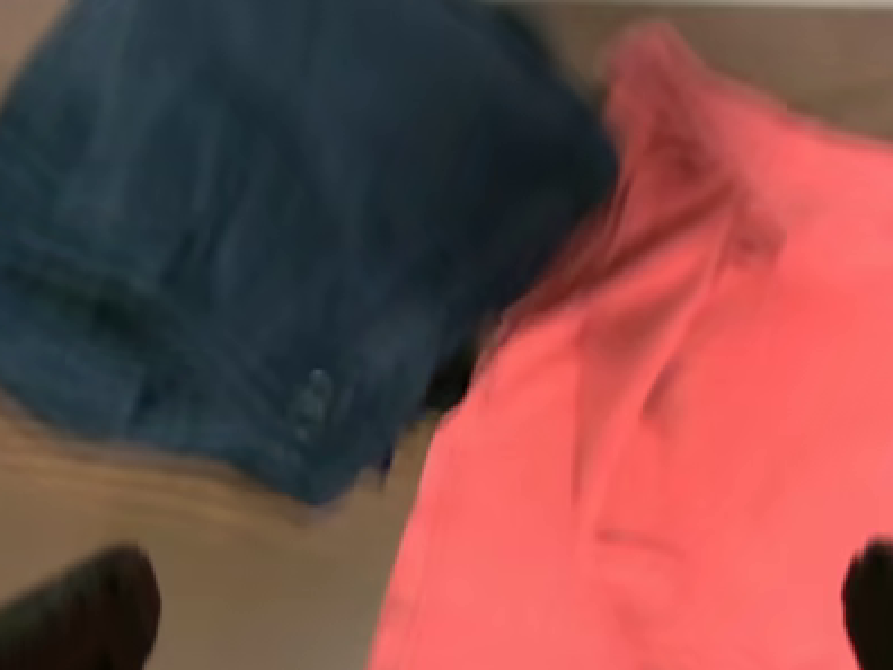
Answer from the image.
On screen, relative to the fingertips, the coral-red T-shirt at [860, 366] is higher.
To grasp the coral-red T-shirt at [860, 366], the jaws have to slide right.
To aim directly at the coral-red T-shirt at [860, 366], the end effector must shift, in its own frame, down.
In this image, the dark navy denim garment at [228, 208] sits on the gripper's left.
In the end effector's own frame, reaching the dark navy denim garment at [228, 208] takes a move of 4.9 inches to the left, 1.1 inches down and 9.7 inches forward.
